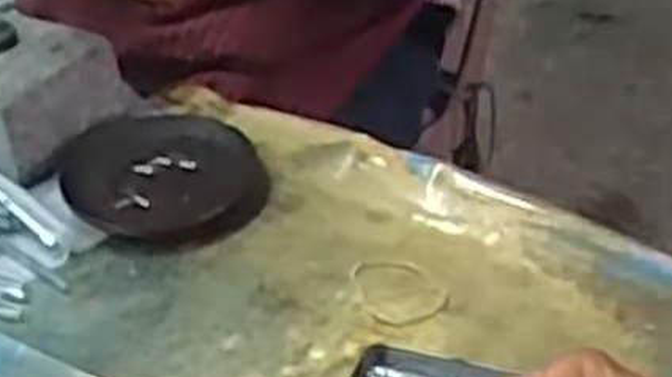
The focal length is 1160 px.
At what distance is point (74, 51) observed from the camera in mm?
799

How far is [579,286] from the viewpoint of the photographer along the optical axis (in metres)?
0.63

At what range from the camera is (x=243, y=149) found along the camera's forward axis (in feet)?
2.58

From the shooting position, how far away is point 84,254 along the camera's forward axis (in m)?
0.71

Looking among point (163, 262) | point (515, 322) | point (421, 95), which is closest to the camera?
point (515, 322)

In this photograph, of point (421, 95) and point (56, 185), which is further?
point (421, 95)

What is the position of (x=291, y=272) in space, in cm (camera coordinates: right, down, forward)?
(-2.6, 4.8, 67.8)

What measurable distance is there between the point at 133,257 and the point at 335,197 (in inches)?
5.11

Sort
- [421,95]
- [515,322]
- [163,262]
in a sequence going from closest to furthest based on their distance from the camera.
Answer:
[515,322], [163,262], [421,95]

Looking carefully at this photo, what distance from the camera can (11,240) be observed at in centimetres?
72.0

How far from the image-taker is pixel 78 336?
644 mm

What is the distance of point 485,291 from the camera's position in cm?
64.3

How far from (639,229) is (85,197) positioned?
1.04 m

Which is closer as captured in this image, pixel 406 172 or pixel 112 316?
pixel 112 316

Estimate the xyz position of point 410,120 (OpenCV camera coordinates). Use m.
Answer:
(0.071, -0.064, 1.091)

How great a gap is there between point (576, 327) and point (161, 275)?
242 mm

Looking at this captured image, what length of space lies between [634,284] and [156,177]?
31.8cm

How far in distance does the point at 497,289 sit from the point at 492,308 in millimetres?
16

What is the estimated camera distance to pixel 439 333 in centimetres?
60.1

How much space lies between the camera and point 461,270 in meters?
0.66

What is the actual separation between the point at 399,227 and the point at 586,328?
0.13 m

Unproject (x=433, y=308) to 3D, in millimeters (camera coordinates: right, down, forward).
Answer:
(53, 65, 635)
